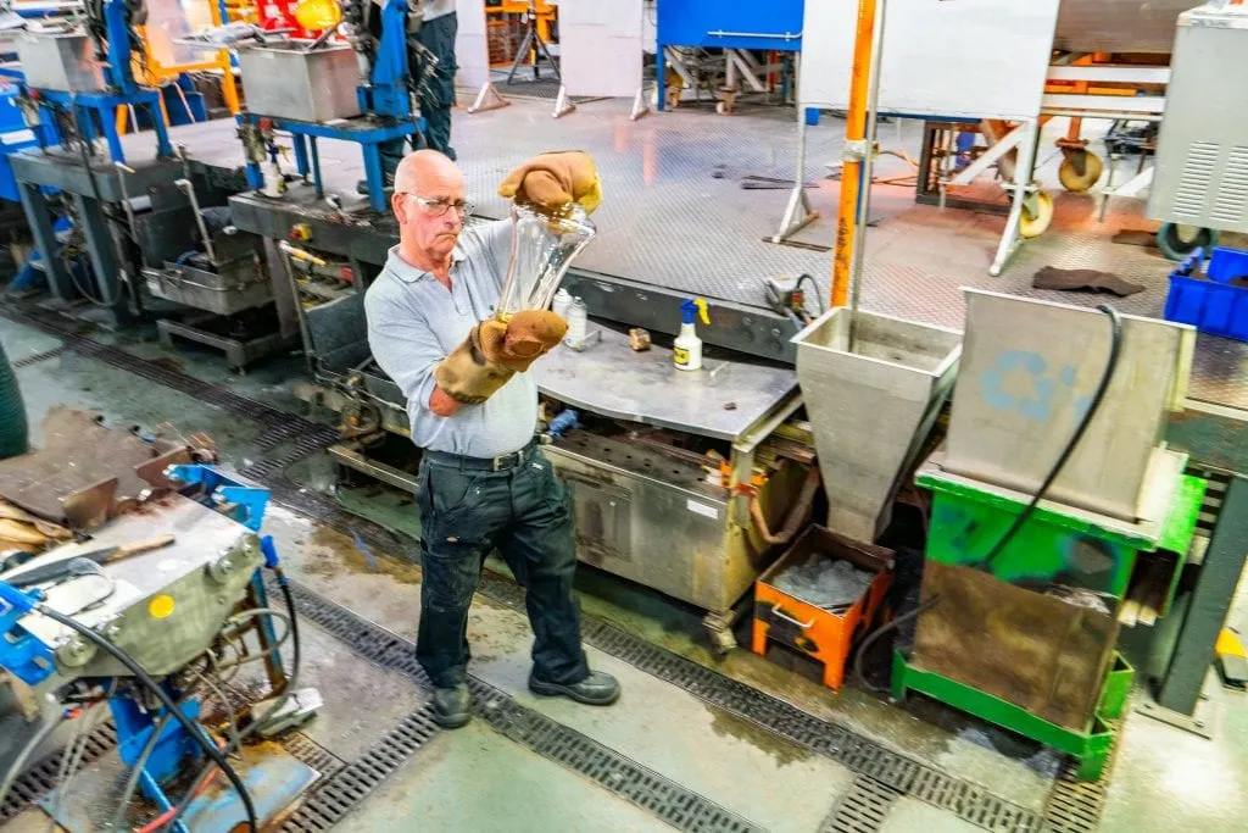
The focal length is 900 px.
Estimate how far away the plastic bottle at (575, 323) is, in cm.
317.8
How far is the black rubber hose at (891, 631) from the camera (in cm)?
262.8
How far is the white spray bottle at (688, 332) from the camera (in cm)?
298.2
